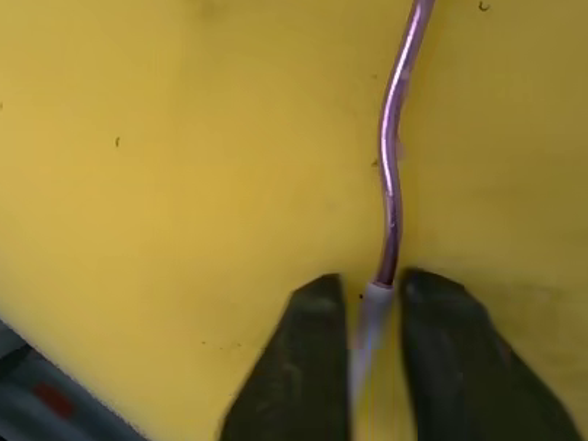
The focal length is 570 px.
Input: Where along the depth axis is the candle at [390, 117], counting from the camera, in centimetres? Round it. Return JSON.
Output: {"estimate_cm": 9}
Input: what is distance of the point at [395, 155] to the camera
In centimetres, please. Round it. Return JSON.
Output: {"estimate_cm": 9}
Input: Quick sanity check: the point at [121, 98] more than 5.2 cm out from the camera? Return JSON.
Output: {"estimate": true}
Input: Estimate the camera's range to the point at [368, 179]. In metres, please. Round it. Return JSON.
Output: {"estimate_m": 0.10}
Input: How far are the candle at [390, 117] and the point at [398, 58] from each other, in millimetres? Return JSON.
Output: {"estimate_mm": 9}
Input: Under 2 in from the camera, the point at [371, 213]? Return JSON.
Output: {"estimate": false}
